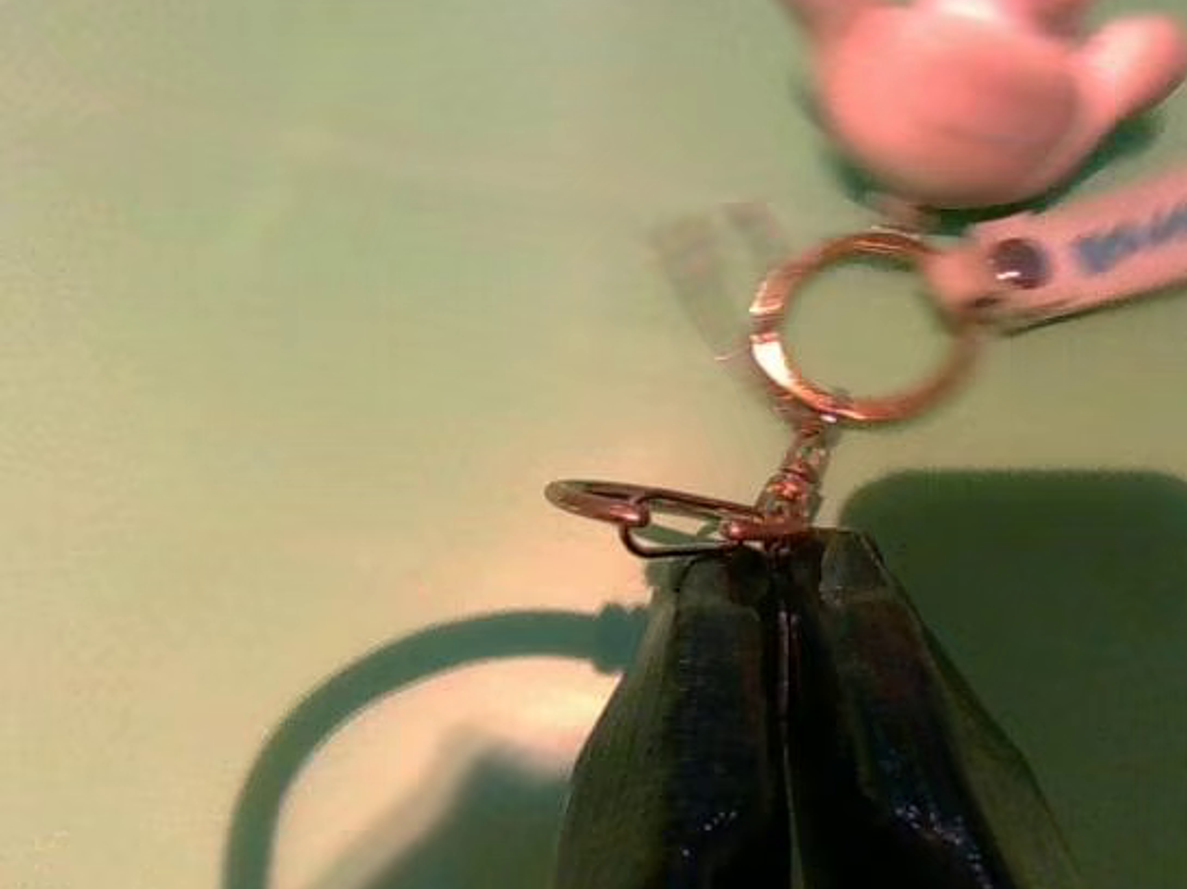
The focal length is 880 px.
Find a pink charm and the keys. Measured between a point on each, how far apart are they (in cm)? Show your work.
Pink charm: pixel (970, 79), depth ~ 11.5 cm
Keys: pixel (861, 332), depth ~ 11.9 cm
Gap across the image ~ 3.6 cm
Depth gap = 11.9 - 11.5 = 0.4 cm
Straight-line distance = sqrt(gap across the image**2 + depth gap**2) = sqrt(3.6**2 + 0.4**2) = 3.6 cm
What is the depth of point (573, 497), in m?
0.11
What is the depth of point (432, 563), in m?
0.11
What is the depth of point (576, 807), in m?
0.07
